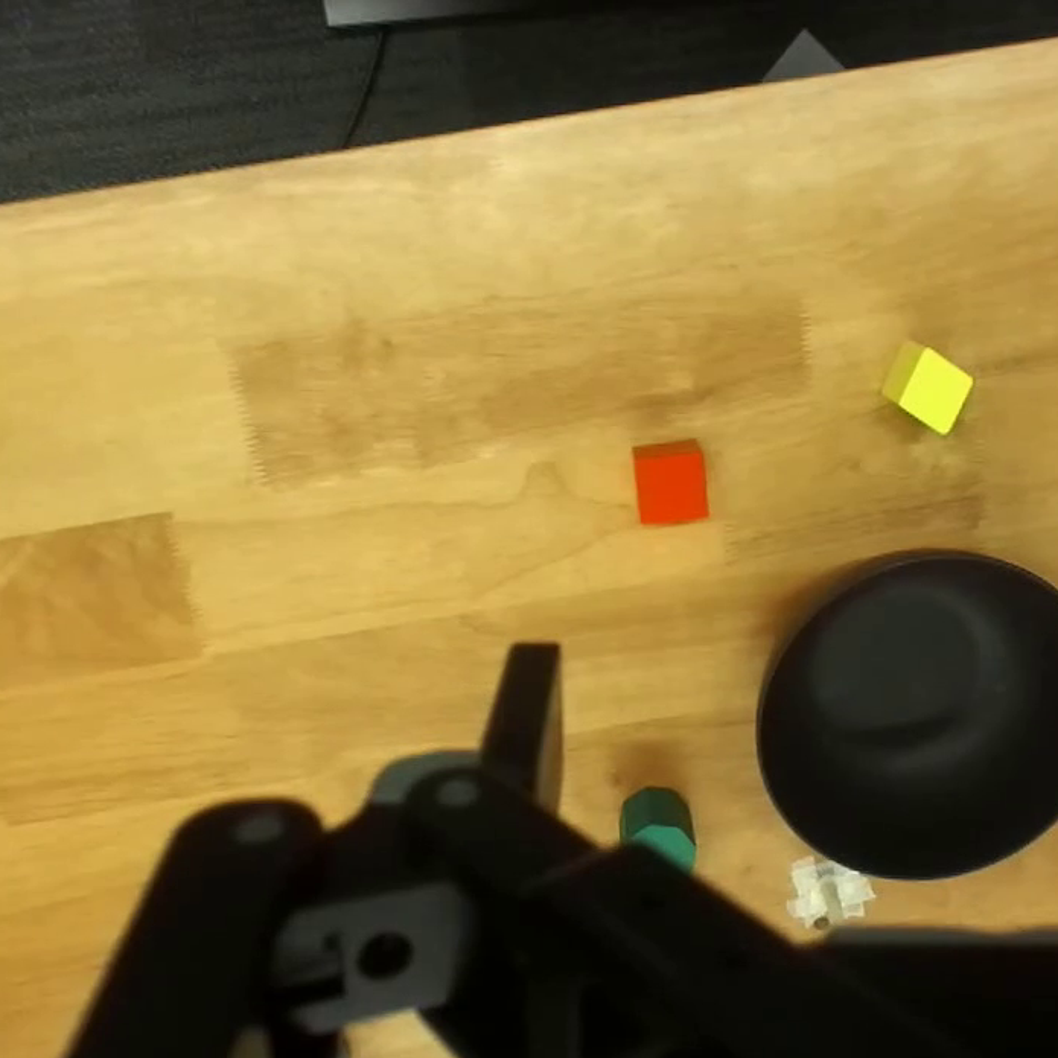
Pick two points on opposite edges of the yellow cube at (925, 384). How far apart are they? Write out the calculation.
Actual size ≈ 3.8 cm
Edges: (894, 364), (961, 408)
Apparent size = sqrt((961 - 894)^2 + (408 - 364)^2) = 80 px
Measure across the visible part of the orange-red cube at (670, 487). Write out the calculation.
Actual size ≈ 3.8 cm
Edges: (667, 443), (674, 522)
Apparent size = sqrt((674 - 667)^2 + (522 - 443)^2) = 79 px
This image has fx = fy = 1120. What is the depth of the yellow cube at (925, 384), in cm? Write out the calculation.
Distance from the camera = focal length * actual size / apparent size = 1120 * 3.8 / 80 = 53.2 cm
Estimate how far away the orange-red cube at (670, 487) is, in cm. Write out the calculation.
Distance from the camera = focal length * actual size / apparent size = 1120 * 3.8 / 79 = 53.9 cm
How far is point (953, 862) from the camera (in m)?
0.568
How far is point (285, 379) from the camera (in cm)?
53.0
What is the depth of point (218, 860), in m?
0.102
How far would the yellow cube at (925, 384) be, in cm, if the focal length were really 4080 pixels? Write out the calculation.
Distance from the camera = focal length * actual size / apparent size = 4080 * 3.8 / 80 = 193.8 cm
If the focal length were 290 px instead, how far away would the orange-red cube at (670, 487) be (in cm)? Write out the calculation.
Distance from the camera = focal length * actual size / apparent size = 290 * 3.8 / 79 = 13.9 cm
